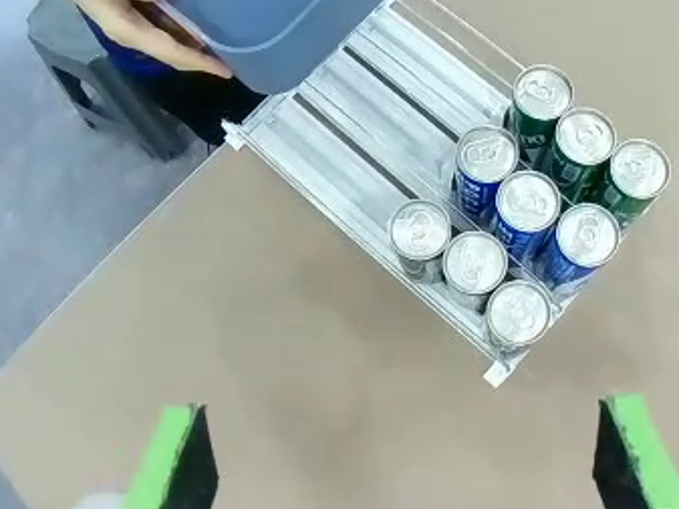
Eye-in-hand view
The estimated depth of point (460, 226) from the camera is 69.5cm.
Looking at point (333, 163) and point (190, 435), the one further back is point (333, 163).
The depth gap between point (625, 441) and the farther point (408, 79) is 62.2cm.
